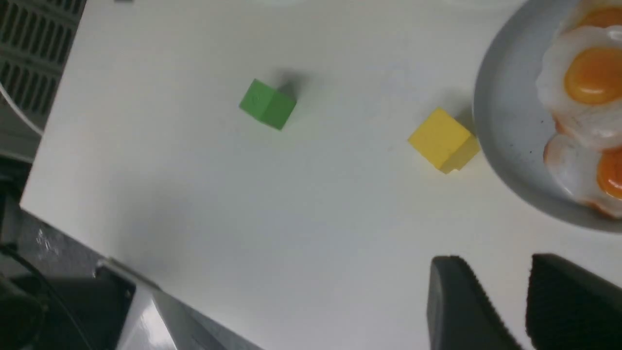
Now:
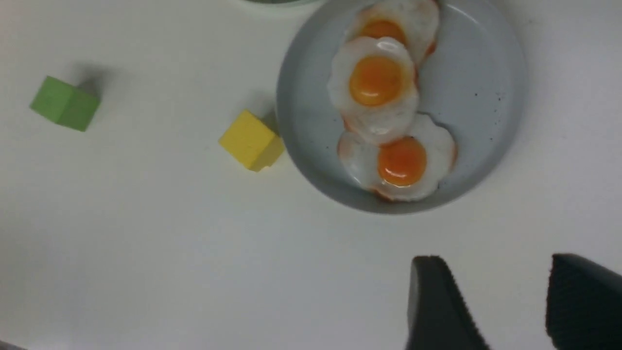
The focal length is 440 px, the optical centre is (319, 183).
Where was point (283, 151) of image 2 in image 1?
[477, 153]
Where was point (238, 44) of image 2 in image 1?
[433, 44]
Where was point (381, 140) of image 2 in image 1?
[604, 145]
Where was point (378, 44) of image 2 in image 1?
[608, 34]
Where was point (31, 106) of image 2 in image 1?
[240, 105]
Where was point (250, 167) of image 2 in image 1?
[440, 168]
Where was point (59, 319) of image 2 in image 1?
[244, 299]
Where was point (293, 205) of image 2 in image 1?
[484, 214]
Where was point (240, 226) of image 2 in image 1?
[422, 231]
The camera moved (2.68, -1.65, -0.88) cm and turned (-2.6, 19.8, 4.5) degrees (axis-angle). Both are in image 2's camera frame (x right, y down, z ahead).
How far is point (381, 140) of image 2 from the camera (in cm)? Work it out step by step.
Match in image 1: (604, 145)
Lens distortion: small
Corrected for the turn = (604, 145) rotated by (2.6, -19.8, -4.5) degrees = (419, 117)
Shift in x = 419 - 381 = 38 px
Pixels from centre = 419 - 319 = 100 px
Depth = (focal length * move right - pixels from centre * move ahead) / shift = (440 * 2.68 - 100 * (-0.88)) / 38 = (1179.2 - (-88)) / 38 = 1267.2 / 38 = 33.3 cm
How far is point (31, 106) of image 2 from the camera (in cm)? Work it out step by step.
Match in image 1: (240, 105)
Lens distortion: small
Corrected for the turn = (240, 105) rotated by (2.6, -19.8, -4.5) degrees = (55, 86)
Shift in x = 55 - 31 = 24 px
Pixels from centre = 55 - 319 = -264 px
Depth = (focal length * move right - pixels from centre * move ahead) / shift = (440 * 2.68 - (-264) * (-0.88)) / 24 = (1179.2 - 232.32) / 24 = 946.88 / 24 = 39.5 cm
